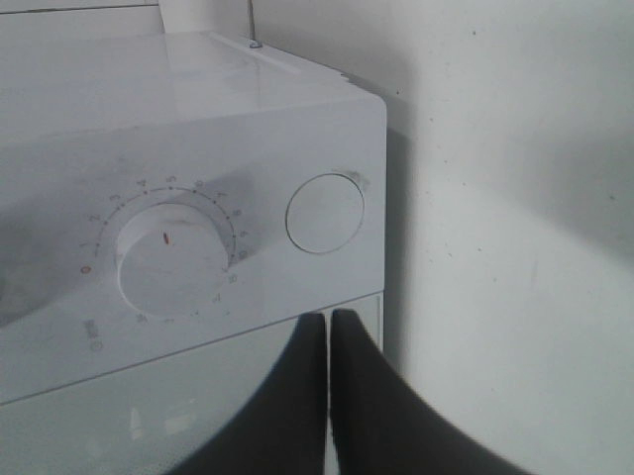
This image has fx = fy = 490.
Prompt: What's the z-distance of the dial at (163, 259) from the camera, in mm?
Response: about 166 mm

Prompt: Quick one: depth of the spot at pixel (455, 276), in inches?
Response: about 8.1 in

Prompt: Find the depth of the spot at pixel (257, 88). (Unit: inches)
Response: about 8.3 in

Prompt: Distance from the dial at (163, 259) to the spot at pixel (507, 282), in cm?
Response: about 11.9 cm

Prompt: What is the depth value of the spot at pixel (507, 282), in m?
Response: about 0.176 m

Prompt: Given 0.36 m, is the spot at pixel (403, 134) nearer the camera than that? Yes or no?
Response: yes

